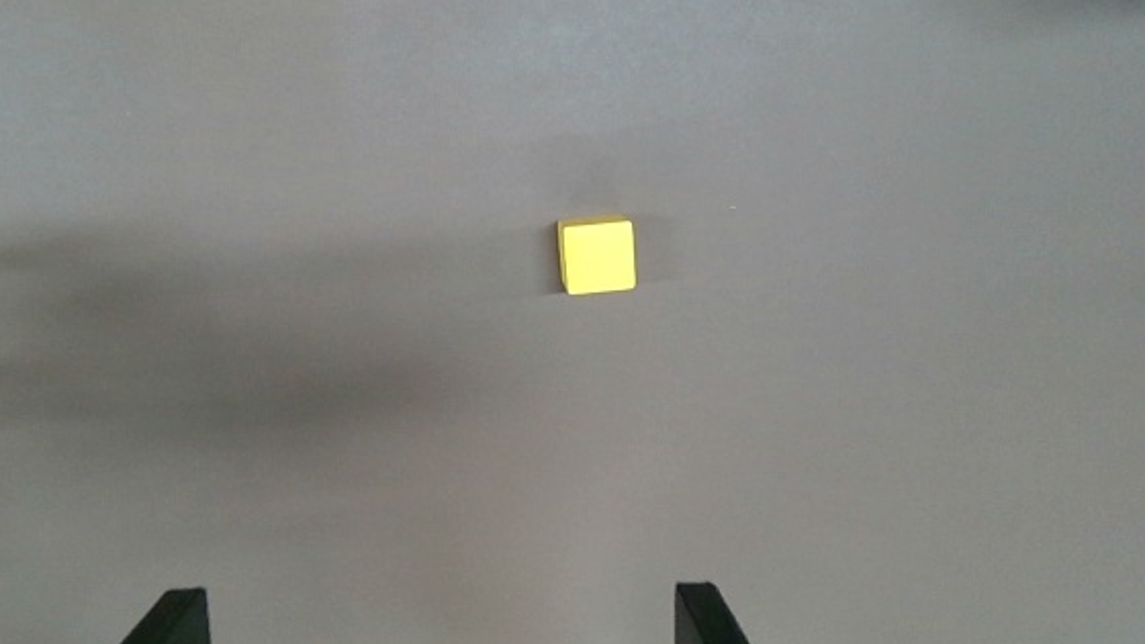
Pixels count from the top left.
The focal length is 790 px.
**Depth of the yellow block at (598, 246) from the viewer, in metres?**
0.57 m

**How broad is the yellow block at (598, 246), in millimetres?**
52 mm

